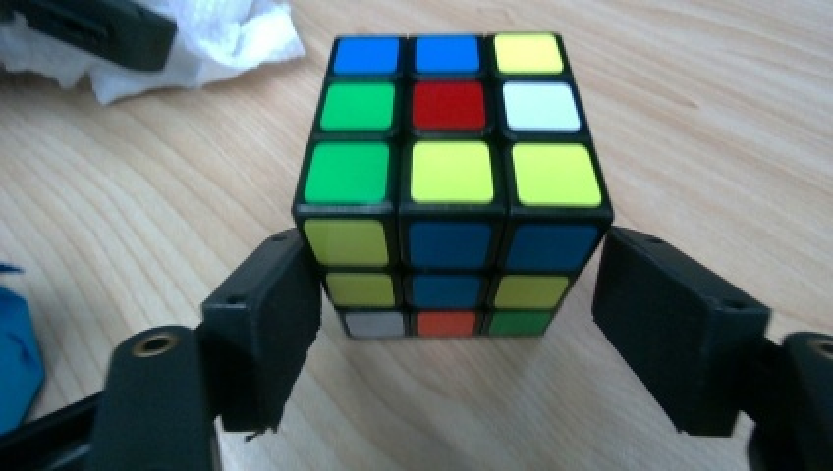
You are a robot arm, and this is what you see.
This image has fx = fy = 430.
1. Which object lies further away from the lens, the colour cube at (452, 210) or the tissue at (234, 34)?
The tissue
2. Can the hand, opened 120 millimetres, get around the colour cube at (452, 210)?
Yes
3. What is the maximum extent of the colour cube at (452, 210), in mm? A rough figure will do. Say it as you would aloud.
Seventy-three millimetres
